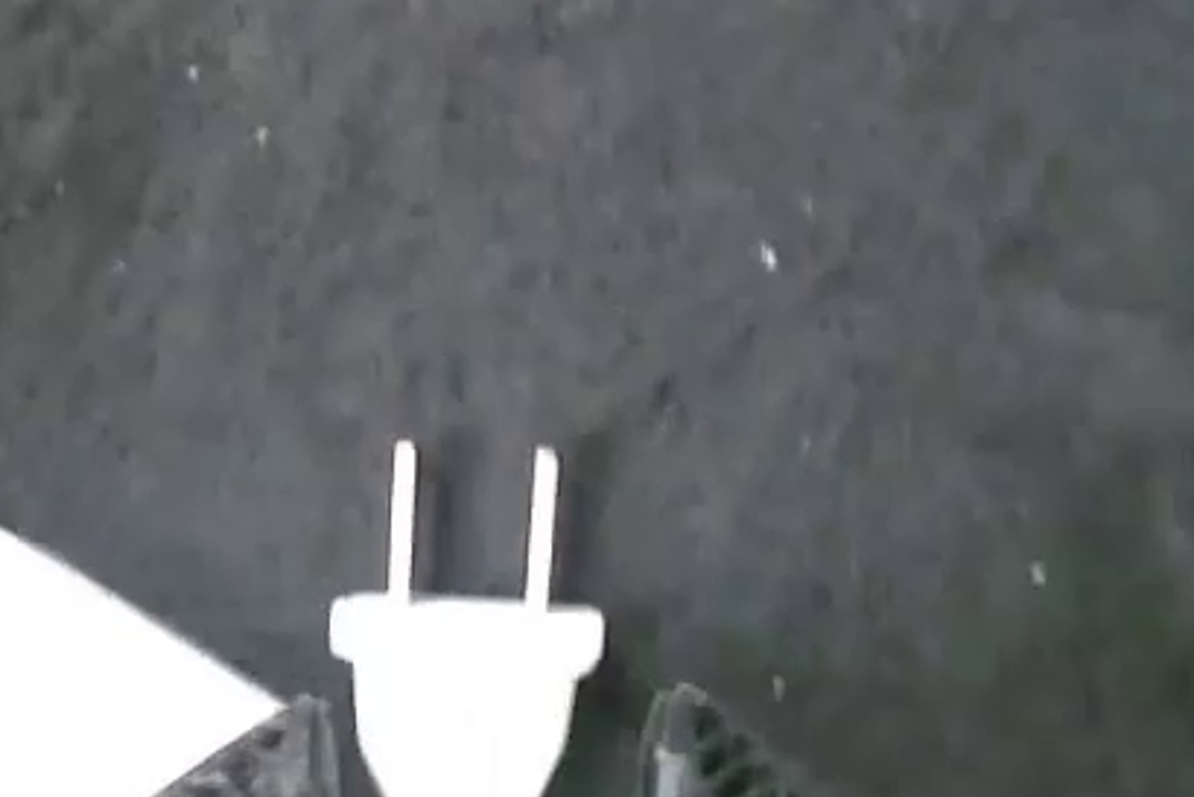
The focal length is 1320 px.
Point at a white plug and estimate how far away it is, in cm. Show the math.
Location: (459, 678)
Endpoints: (355, 691), (559, 754)
Apparent size = √((559 − 355)² + (754 − 691)²) = 214 px
Actual size ≈ 1.9 cm
Depth = focal length × actual size ÷ apparent size = 1320 × 1.9 ÷ 214 = 11.7 cm
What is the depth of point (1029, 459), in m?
0.121
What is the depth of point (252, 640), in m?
0.132
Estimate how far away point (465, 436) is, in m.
0.127
